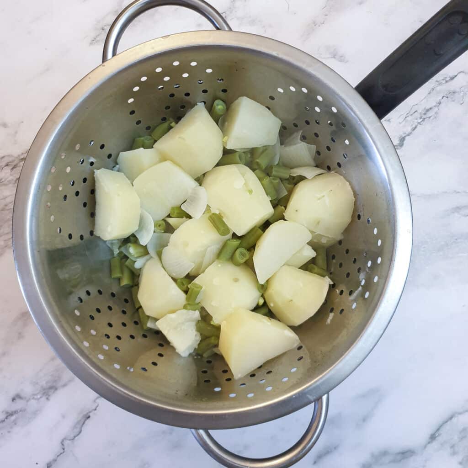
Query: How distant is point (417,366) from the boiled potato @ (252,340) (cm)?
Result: around 14.7cm
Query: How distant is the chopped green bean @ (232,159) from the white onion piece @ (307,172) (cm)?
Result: around 5.2cm
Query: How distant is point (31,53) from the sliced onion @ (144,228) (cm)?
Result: around 16.9cm
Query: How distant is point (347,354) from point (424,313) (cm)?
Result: around 12.4cm
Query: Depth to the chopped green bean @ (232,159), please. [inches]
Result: around 18.5in
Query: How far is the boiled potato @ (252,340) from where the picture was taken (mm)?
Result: around 439mm
